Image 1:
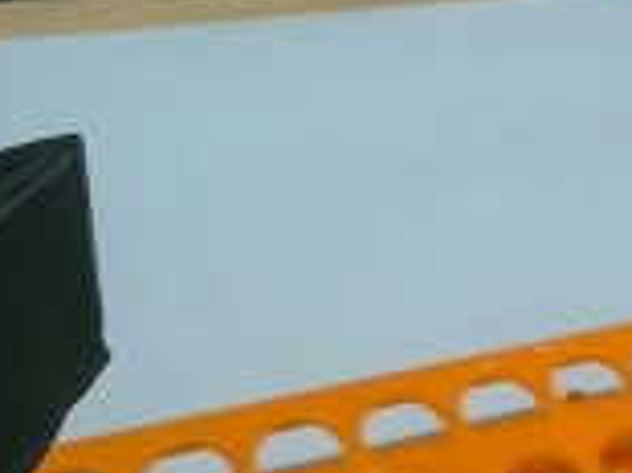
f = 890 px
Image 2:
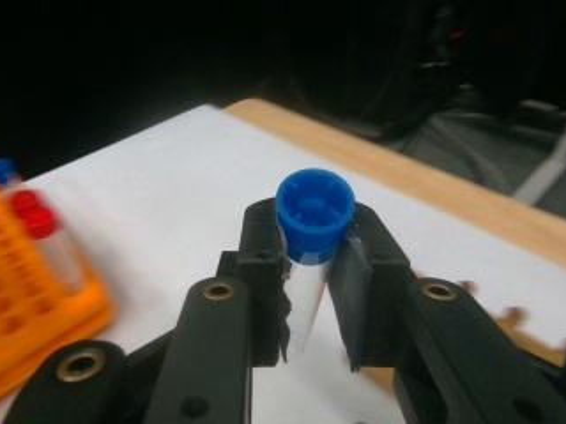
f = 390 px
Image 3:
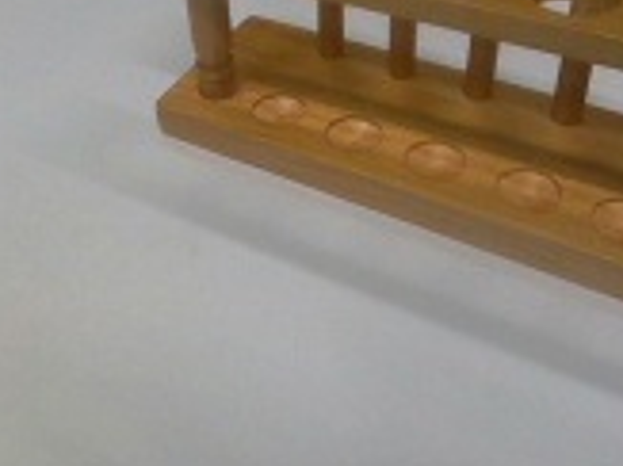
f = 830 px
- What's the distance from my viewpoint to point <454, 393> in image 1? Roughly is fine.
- 20 cm.
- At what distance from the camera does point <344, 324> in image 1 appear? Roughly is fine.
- 28 cm.
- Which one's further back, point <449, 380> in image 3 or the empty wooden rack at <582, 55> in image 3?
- Point <449, 380> in image 3.
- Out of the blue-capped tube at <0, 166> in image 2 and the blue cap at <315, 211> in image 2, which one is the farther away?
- The blue-capped tube.
